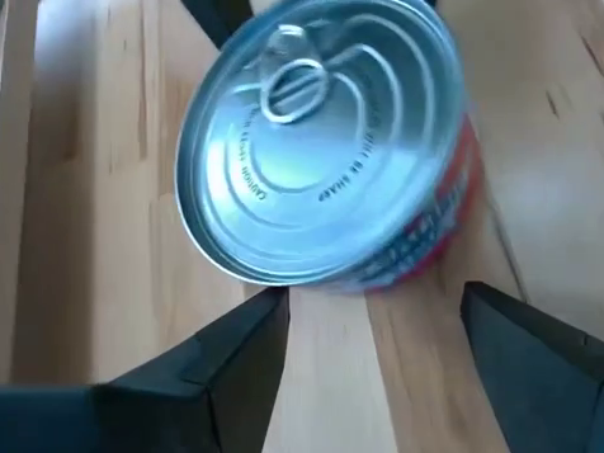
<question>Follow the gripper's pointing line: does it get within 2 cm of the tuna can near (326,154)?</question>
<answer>no</answer>
